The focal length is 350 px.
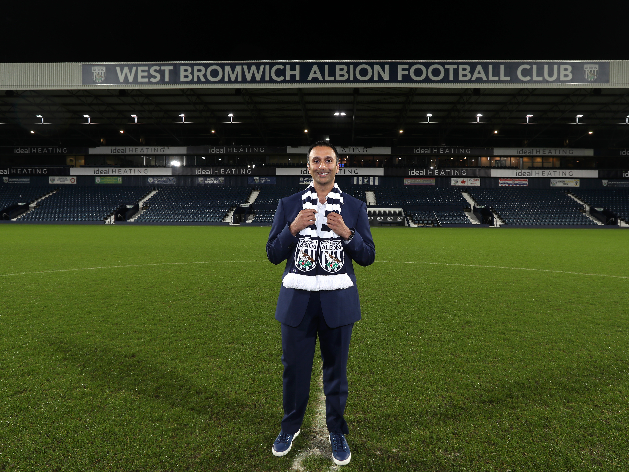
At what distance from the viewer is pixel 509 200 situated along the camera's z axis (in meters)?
36.4

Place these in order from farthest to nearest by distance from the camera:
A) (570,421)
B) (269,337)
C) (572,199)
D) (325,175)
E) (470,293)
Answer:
(572,199), (470,293), (269,337), (570,421), (325,175)

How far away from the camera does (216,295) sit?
636 centimetres

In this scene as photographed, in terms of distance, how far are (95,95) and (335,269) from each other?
3315 centimetres

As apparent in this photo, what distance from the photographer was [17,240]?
15.5m

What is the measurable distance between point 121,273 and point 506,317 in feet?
26.7

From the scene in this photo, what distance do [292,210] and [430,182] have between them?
40.3 m

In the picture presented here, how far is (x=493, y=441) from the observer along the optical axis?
2388 millimetres

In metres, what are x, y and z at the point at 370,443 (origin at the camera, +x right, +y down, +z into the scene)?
(0.39, 1.44, 2.40)

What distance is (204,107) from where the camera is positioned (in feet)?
103

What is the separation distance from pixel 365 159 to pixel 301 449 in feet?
129

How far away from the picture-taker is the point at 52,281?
288 inches

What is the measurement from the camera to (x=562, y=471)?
2119 millimetres

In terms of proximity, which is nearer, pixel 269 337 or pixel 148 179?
pixel 269 337

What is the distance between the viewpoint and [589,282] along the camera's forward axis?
7397 mm

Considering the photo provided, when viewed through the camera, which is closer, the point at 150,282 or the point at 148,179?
the point at 150,282

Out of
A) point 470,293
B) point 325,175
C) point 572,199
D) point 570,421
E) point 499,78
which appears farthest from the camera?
point 572,199

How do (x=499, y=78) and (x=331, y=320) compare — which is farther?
(x=499, y=78)

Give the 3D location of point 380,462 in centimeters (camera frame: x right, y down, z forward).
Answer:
(43, 146, 221)

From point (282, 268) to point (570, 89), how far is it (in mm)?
28221

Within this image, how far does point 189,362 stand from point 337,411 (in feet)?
6.51

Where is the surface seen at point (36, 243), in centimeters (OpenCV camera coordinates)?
(-1152, 30, 1462)

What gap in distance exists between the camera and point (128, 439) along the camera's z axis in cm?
244
